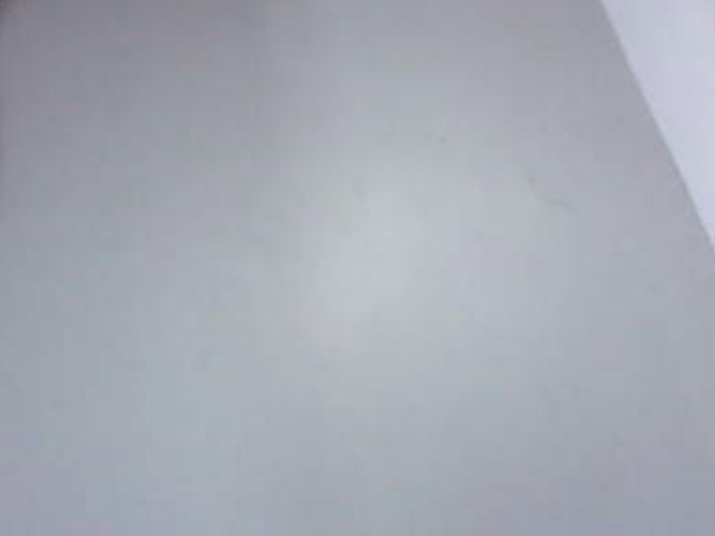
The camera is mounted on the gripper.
Please identify which of point (402, 479) and point (714, 8) is nearest the camera. point (402, 479)
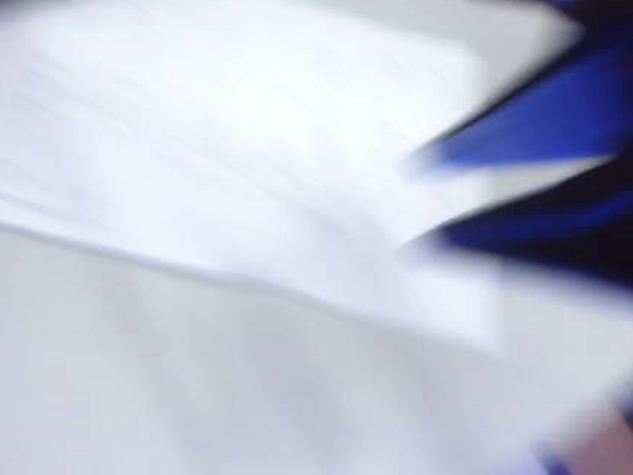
Please identify which of point (268, 381) and point (502, 162) is nearest the camera. point (502, 162)
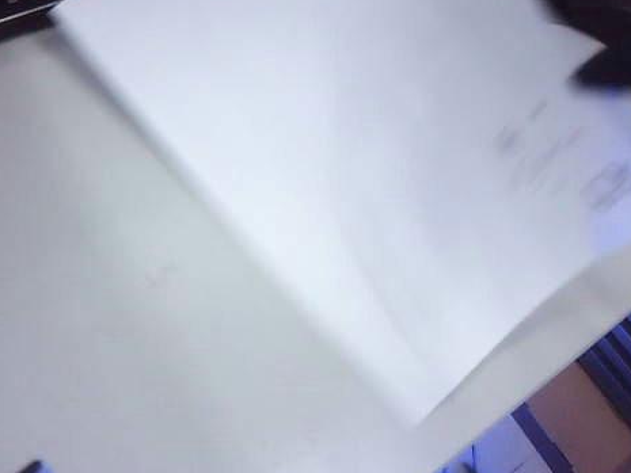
Please identify which of point (574, 3) and point (438, 274) is nearest the camera. point (438, 274)
